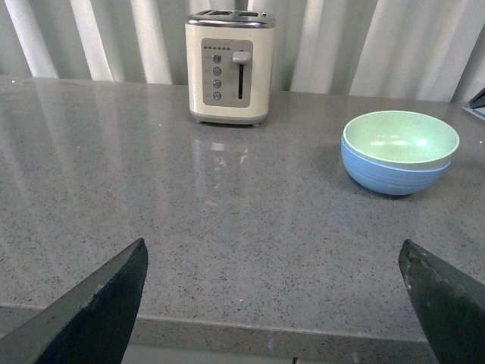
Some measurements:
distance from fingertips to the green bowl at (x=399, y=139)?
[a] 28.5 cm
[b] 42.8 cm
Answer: b
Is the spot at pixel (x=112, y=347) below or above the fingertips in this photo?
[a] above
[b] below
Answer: b
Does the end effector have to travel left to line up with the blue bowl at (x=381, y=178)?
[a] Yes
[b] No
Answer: b
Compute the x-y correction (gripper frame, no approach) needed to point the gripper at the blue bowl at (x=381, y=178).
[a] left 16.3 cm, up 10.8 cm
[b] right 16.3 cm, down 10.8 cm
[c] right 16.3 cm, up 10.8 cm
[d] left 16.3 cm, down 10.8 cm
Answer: b
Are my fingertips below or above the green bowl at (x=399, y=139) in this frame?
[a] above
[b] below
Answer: b
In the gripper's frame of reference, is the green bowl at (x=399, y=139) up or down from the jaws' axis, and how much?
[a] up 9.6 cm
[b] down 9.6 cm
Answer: b
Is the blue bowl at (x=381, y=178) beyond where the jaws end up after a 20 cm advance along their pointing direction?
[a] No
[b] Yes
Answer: b
